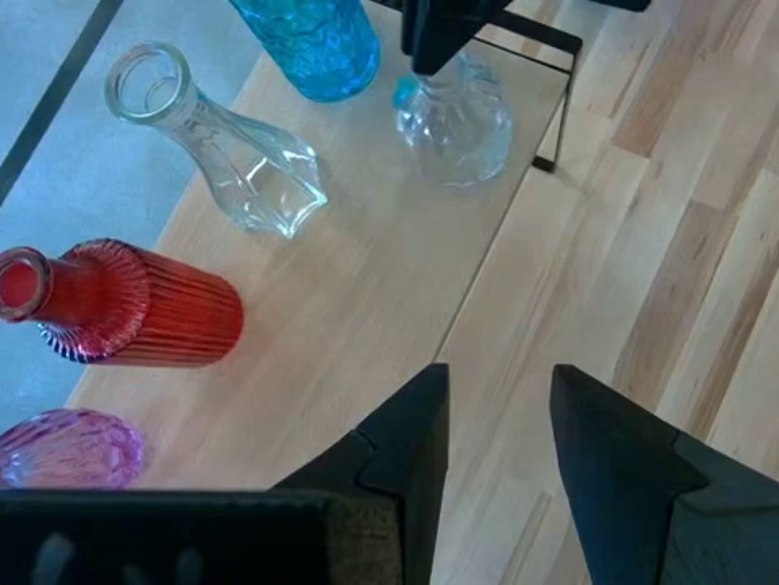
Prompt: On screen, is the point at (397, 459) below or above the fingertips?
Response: below

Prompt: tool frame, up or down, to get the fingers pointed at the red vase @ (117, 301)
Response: down

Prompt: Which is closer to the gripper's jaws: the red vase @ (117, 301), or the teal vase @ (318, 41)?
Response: the red vase

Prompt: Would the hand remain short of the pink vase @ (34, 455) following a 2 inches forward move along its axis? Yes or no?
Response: yes

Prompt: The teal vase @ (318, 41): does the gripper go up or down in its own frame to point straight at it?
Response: up

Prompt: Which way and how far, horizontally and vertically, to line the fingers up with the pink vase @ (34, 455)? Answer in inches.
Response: 8.3 inches to the left / 3.9 inches down

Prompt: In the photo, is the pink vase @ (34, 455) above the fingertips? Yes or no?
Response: no

